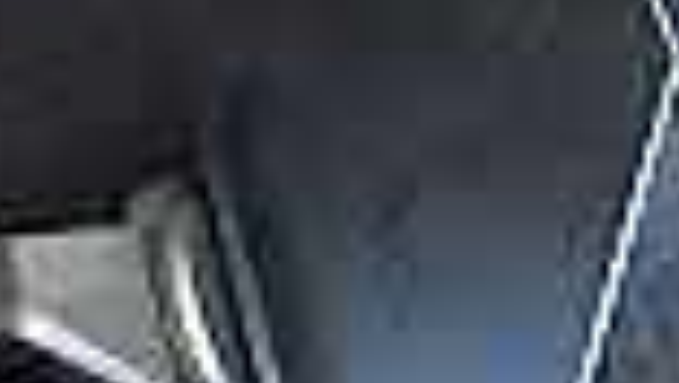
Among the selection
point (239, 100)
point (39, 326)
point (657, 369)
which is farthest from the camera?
point (657, 369)

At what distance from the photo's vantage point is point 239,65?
1.419 feet

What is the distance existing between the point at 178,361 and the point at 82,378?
0.169 feet

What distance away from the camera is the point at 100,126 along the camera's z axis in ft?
1.54

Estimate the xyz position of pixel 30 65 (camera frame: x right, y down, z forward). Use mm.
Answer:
(-212, -87, 496)

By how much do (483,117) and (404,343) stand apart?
122mm

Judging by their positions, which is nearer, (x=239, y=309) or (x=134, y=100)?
(x=239, y=309)

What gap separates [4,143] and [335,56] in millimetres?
233

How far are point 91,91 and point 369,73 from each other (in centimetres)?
18.8

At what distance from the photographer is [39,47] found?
0.50 metres

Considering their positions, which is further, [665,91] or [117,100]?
[117,100]

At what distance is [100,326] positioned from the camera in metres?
0.28

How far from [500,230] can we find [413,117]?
0.07 metres

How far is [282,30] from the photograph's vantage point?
0.43 m

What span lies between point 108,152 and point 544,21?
0.858ft

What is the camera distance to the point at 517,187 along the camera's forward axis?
39.4 centimetres

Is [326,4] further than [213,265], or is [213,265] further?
[326,4]

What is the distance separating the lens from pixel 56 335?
10.12 inches

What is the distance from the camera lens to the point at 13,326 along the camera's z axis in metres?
0.24

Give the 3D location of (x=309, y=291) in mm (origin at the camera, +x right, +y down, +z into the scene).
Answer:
(-17, 53, 403)

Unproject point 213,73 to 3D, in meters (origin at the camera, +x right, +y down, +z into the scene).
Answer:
(-0.074, -0.068, 0.435)

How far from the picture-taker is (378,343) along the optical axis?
15.43 inches

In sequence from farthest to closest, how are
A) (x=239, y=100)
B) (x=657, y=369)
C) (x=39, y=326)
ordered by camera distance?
(x=657, y=369) → (x=239, y=100) → (x=39, y=326)
